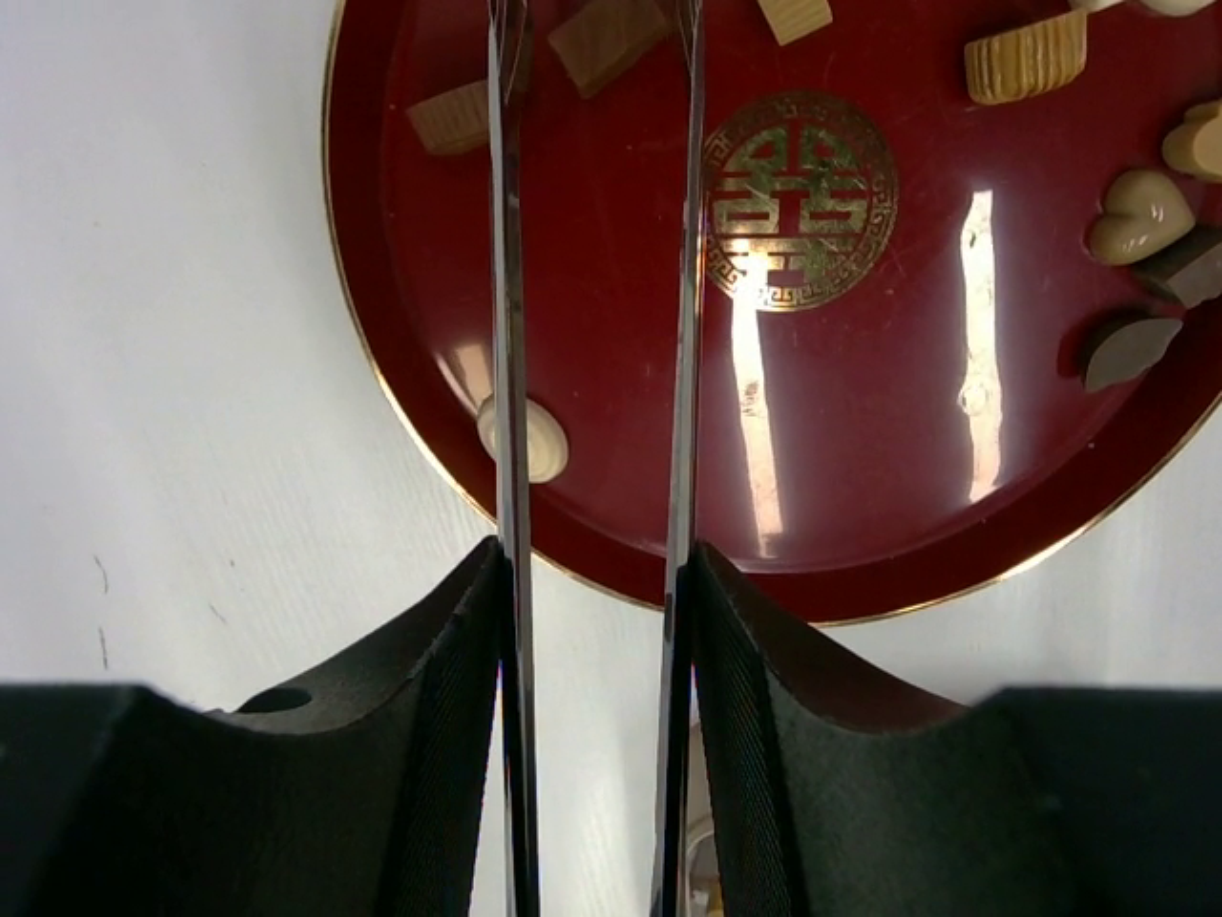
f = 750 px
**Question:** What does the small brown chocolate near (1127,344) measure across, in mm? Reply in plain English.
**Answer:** The small brown chocolate near (1127,344) is approximately 21 mm in width.

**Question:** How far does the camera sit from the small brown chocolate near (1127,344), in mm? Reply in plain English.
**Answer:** The small brown chocolate near (1127,344) has a depth from the camera of 245 mm.

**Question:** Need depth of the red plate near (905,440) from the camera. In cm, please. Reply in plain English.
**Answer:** The camera is separated from the red plate near (905,440) by 27.6 cm.

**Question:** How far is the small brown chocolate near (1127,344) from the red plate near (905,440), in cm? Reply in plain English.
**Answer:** The 3D distance between the small brown chocolate near (1127,344) and the red plate near (905,440) comes to 7.6 cm.

